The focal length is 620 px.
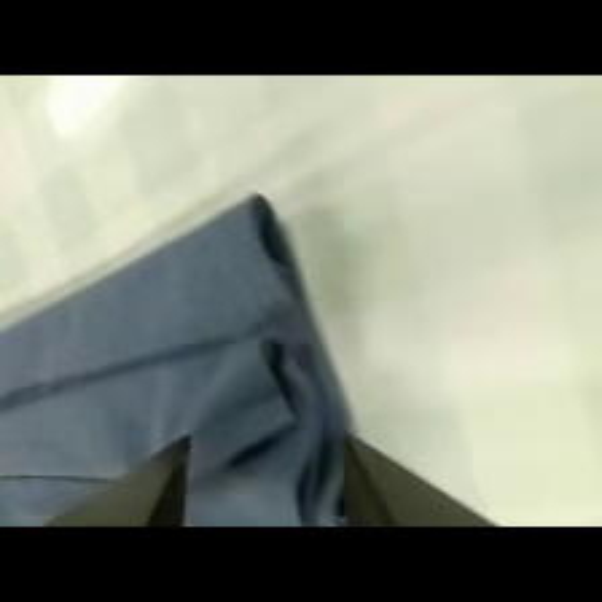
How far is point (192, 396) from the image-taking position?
0.285 m

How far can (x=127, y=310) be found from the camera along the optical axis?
0.300 m

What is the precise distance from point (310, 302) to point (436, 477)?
78 mm

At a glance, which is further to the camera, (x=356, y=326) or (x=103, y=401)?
(x=103, y=401)

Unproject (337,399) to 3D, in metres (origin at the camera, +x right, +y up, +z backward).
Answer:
(0.029, -0.025, -0.239)

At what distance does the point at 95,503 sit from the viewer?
0.459 feet

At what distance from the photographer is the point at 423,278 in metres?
0.203

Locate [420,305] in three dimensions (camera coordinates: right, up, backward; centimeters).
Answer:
(5.3, 1.0, -20.7)

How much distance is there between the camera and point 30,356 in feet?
1.198

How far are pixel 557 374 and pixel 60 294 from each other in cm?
26.0

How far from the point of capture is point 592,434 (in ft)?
0.597

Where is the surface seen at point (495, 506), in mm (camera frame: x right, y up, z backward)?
(80, -58, -210)

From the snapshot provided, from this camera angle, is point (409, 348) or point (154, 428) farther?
point (154, 428)

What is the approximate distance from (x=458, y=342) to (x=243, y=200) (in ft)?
0.327

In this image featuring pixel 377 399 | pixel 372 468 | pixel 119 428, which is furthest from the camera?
pixel 119 428

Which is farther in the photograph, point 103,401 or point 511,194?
point 103,401

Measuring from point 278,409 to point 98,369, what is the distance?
119 millimetres

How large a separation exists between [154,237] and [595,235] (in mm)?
181

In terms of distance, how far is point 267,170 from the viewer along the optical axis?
231 mm

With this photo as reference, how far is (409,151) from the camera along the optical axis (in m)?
0.194

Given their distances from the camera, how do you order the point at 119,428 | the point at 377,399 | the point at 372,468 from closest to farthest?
the point at 372,468 < the point at 377,399 < the point at 119,428

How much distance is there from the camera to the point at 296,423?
0.821 ft

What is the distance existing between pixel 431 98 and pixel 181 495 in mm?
139
